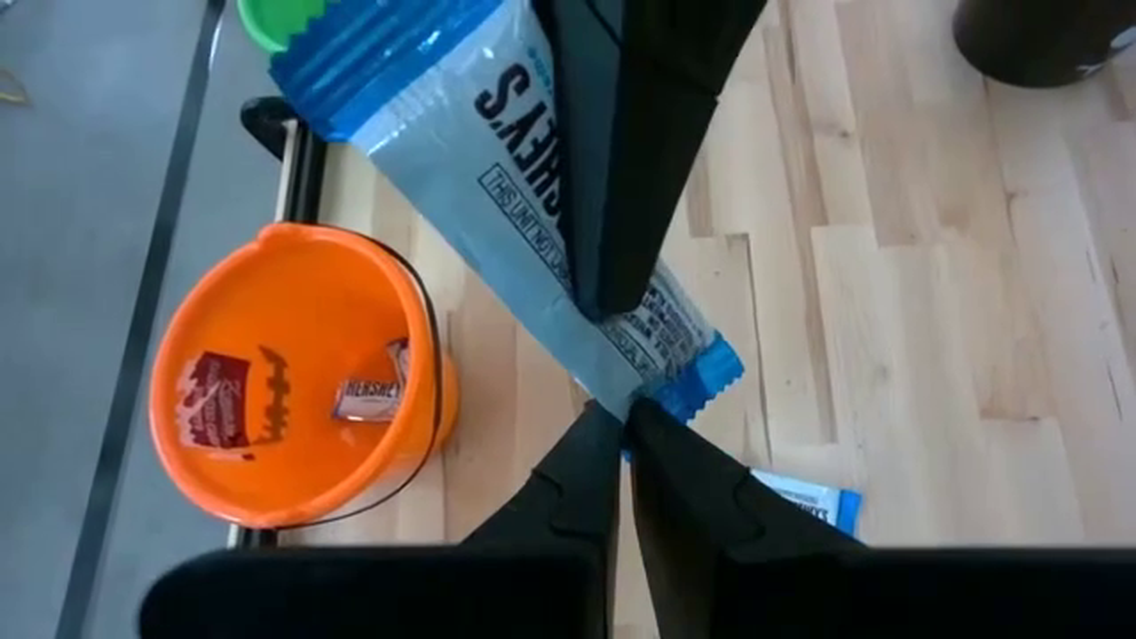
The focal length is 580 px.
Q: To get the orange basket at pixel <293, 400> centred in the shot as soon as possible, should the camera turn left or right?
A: Left.
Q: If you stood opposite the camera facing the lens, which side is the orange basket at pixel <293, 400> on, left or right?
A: Right.
